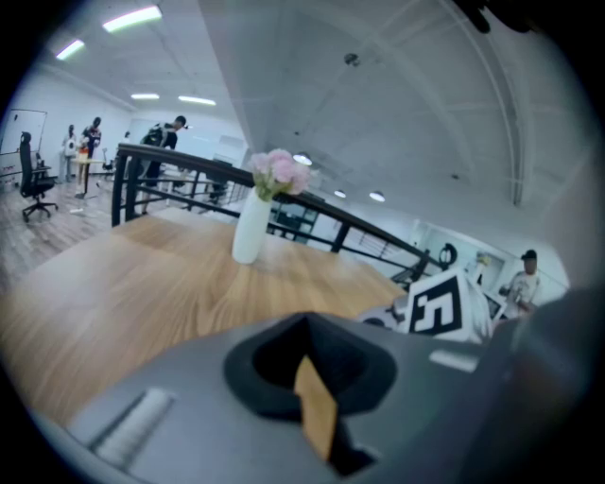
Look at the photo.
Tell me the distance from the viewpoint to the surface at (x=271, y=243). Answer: 59.3 cm, roughly.
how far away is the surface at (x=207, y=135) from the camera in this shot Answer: Roughly 323.4 cm.
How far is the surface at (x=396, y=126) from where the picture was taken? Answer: Its depth is about 236.5 cm.
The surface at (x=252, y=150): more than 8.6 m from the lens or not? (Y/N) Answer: N
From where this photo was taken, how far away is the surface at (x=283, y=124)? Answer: I'd estimate 346.1 cm.
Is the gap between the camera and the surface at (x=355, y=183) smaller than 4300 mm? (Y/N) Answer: N
